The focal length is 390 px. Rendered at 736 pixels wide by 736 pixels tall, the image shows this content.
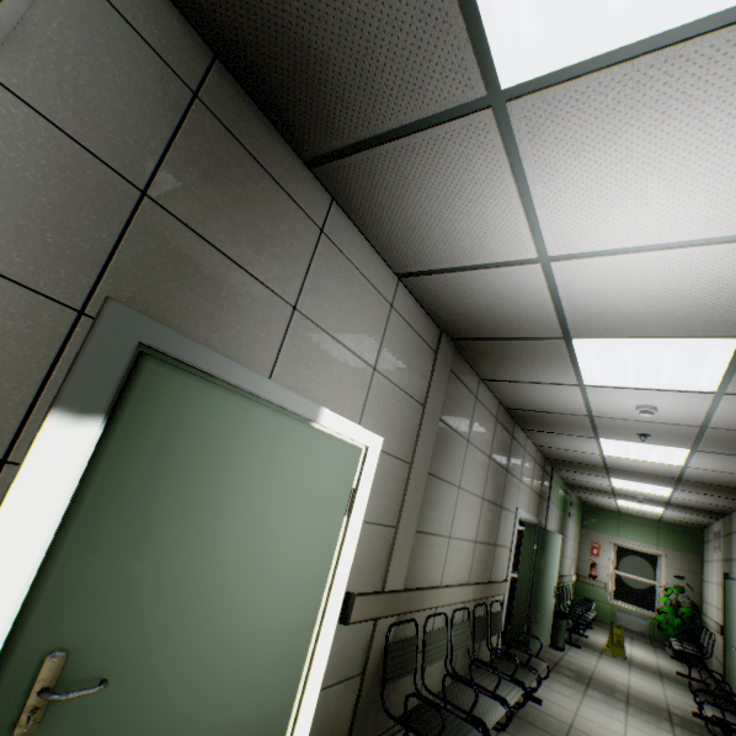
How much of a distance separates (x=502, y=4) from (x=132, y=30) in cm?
124

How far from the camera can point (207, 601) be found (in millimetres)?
1681

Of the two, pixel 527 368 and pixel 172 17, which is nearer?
pixel 172 17

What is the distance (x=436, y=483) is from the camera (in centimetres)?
354

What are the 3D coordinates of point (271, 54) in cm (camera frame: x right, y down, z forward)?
(-38, -122, 156)

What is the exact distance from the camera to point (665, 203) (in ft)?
5.60

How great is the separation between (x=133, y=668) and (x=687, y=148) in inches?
111

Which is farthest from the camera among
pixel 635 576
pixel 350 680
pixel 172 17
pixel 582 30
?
pixel 635 576

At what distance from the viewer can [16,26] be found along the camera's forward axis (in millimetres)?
1130

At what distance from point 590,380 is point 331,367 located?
2.62m

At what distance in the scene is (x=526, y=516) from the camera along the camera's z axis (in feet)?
20.7

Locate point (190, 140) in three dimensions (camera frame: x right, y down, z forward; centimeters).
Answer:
(-70, -89, 157)

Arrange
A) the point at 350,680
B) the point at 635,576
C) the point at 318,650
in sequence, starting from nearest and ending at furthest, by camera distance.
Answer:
the point at 318,650 < the point at 350,680 < the point at 635,576

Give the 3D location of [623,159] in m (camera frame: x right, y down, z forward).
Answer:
(1.02, -0.83, 1.57)

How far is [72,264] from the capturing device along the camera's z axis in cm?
127

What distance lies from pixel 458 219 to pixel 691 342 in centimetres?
186

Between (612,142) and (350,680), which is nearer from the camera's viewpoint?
(612,142)

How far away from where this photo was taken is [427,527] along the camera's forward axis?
343 cm

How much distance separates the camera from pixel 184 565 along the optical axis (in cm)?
159

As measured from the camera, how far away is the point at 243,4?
1422mm

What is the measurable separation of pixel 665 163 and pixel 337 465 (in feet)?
6.89

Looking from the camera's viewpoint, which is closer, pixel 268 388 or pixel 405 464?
pixel 268 388

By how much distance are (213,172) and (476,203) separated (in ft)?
4.06
